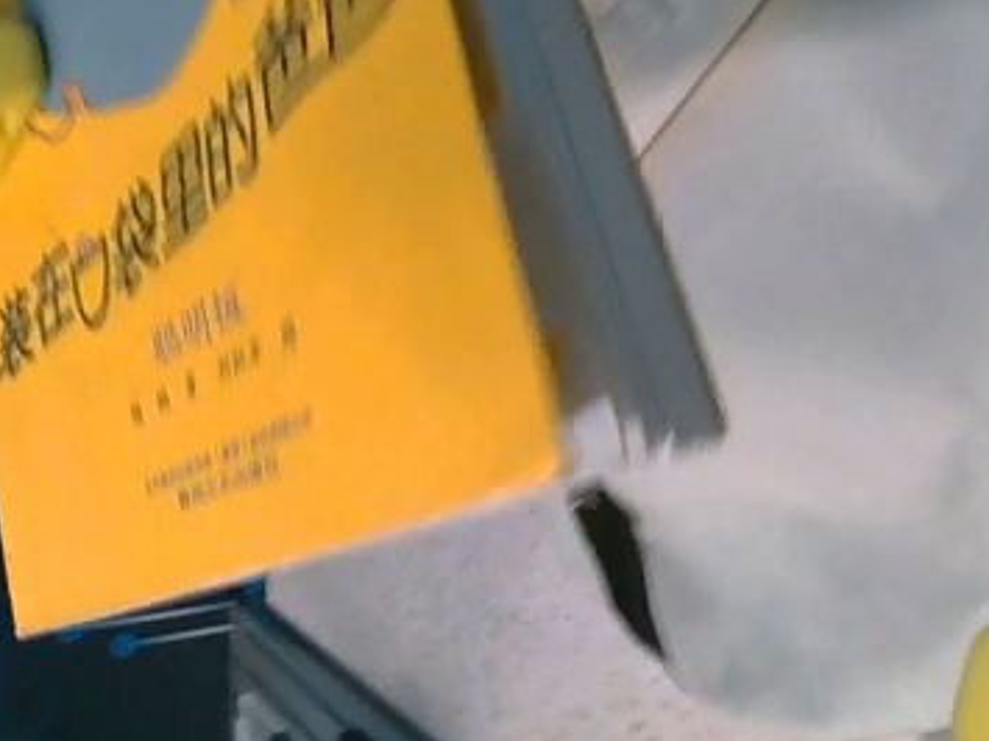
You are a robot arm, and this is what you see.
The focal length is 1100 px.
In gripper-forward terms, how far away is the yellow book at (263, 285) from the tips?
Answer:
approximately 0.073 m
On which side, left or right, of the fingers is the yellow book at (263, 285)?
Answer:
left
